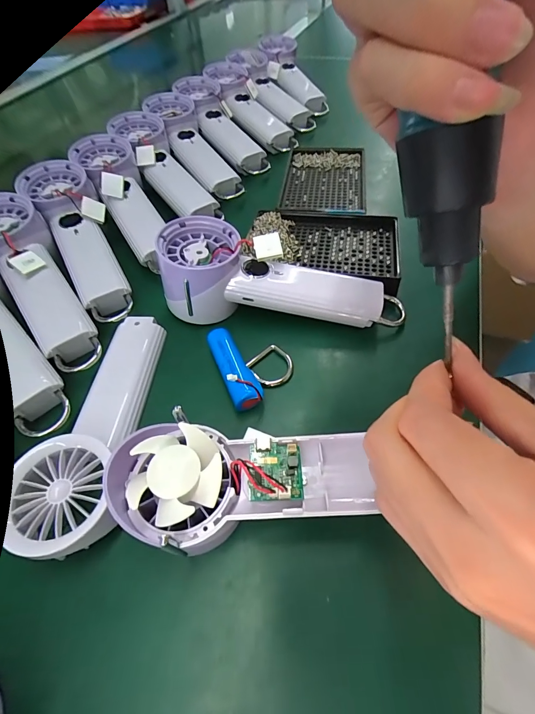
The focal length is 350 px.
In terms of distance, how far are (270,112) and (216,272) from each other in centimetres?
37.5

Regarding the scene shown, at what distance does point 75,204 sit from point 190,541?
31.2 centimetres

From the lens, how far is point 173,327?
0.964ft

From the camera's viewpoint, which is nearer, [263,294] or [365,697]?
[365,697]

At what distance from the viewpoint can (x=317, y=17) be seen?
1.144m

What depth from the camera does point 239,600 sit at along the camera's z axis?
18.1 cm

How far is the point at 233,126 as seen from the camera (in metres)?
0.467

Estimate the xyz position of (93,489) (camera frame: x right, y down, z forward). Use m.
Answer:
(-0.095, 0.072, 0.193)

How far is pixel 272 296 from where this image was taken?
26.7 centimetres

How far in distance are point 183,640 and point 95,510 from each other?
7.7cm

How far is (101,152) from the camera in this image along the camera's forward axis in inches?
15.08

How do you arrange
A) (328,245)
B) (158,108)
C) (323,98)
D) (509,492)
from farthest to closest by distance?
(323,98) → (158,108) → (328,245) → (509,492)

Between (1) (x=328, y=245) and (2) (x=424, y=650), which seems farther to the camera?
(1) (x=328, y=245)

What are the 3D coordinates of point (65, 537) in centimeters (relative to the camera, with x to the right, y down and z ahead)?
(-10.1, 9.0, 17.7)

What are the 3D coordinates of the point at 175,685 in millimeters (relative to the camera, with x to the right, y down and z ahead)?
(-42, 150, 162)

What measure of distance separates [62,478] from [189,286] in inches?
5.70

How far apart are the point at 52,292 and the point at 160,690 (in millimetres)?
278

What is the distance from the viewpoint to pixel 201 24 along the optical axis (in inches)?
53.21

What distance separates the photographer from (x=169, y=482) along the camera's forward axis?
16.9cm

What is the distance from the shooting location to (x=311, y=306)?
10.56 inches

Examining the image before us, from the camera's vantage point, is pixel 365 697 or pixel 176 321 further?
pixel 176 321

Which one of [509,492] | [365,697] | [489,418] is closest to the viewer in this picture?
[509,492]

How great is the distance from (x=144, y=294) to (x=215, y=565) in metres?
0.222
